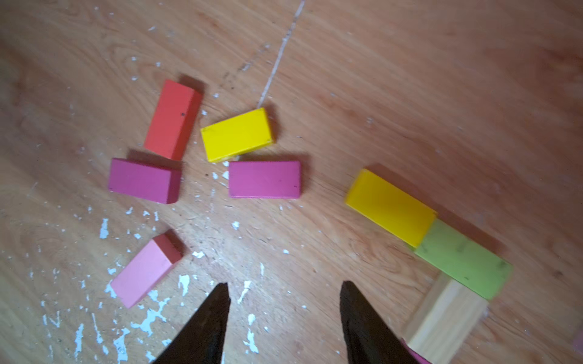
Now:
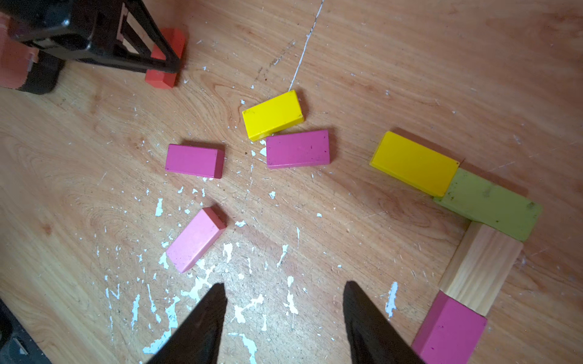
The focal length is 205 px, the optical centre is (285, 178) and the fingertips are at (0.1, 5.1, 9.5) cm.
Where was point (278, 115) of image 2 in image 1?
[244, 137]
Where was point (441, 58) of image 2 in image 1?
[431, 87]
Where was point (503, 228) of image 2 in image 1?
[472, 286]
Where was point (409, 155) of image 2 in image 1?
[387, 200]
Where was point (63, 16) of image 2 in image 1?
out of view
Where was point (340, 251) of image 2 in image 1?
[306, 291]
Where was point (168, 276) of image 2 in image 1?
[116, 306]
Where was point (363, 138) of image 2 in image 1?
[339, 171]
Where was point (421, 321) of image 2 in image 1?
out of view
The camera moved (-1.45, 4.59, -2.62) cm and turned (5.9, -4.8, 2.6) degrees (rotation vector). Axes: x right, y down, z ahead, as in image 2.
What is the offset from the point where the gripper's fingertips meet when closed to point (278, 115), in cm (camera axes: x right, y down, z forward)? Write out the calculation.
Same point in image 1: (244, 137)
Lens distortion: small
Without the rotation = (244, 137) rotated by (-5.9, 4.8, -2.6) degrees = (261, 160)
Shift in y = 160 - 115 = 45 px
Pixels from centre = 160 - 178 = -18 px
Depth = (focal length * move down - pixels from centre * move ahead) / shift = (205 * 4.59 - (-18) * (-2.62)) / 45 = (940.95 - 47.16) / 45 = 893.79 / 45 = 19.9 cm
Right of the camera ~ -0.7 cm
Down from the camera ~ -5.8 cm
From the fingertips = (right, down, depth) - fingertips = (-0.7, -5.8, 19.9) - (0.1, 5.1, 9.5) = (-0.8, -10.9, 10.4) cm
Would closing now pinch that exact spot? no
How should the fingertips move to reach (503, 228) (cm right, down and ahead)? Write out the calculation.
Same point in image 1: (472, 286)
Lens distortion: small
Without the rotation = (472, 286) rotated by (-5.9, 4.8, -2.6) degrees = (526, 316)
Shift in y = 316 - 228 = 88 px
Pixels from centre = 316 - 178 = 138 px
Depth = (focal length * move down - pixels from centre * move ahead) / shift = (205 * 4.59 - 138 * (-2.62)) / 88 = (940.95 - (-361.56)) / 88 = 1302.51 / 88 = 14.8 cm
Right of the camera ~ 15.8 cm
Down from the camera ~ 3.4 cm
From the fingertips = (right, down, depth) - fingertips = (15.8, 3.4, 14.8) - (0.1, 5.1, 9.5) = (15.7, -1.7, 5.3) cm
Would closing now pinch that exact spot? no
